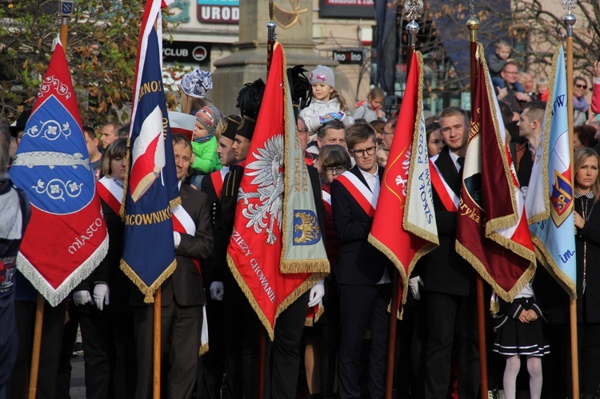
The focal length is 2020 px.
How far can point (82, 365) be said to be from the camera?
19141mm

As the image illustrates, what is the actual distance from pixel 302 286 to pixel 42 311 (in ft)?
6.33

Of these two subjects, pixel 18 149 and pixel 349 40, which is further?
pixel 349 40

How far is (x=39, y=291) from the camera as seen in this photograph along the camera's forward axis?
13211 mm

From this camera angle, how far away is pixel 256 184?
45.7 feet

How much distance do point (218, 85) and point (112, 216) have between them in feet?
36.2

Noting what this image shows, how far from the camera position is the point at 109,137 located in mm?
18422

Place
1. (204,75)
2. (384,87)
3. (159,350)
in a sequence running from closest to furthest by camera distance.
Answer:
(159,350)
(204,75)
(384,87)

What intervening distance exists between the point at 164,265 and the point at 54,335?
1.07 metres

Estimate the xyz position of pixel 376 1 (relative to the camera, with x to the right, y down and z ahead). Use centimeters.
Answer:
(166, -429, 4384)

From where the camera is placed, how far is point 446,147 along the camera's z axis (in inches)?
608

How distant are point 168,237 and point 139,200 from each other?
309 millimetres

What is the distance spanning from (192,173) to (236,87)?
7.54 meters

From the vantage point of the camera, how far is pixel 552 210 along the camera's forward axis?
14773mm

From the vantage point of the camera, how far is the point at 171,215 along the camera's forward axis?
13.5 metres

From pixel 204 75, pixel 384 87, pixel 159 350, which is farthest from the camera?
pixel 384 87

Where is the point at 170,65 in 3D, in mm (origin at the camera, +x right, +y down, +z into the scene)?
(-3179, -3286, 49406)

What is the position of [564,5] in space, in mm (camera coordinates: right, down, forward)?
(1997, -1468, 15258)

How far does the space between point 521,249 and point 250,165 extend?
206cm

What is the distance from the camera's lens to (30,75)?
20.9m

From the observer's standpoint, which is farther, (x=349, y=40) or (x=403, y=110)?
(x=349, y=40)

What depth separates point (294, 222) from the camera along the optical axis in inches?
554

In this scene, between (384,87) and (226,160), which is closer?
(226,160)
